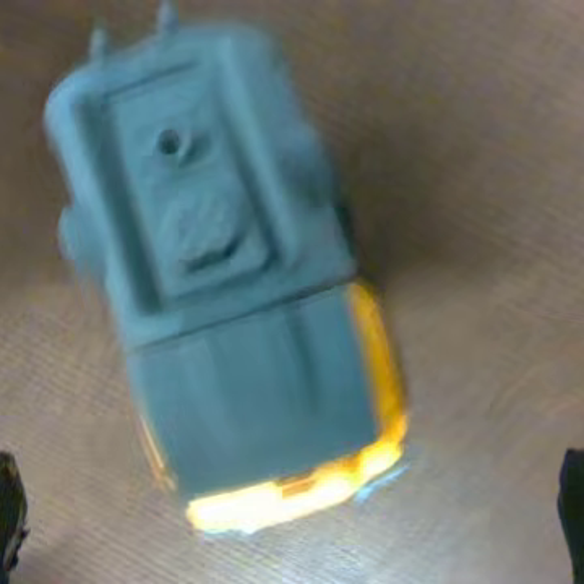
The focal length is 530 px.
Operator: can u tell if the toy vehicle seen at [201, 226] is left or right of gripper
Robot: Left.
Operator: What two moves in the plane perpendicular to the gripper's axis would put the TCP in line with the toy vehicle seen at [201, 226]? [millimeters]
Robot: 13 mm left, 43 mm up.
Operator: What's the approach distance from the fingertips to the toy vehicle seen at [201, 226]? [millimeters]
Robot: 17 mm.
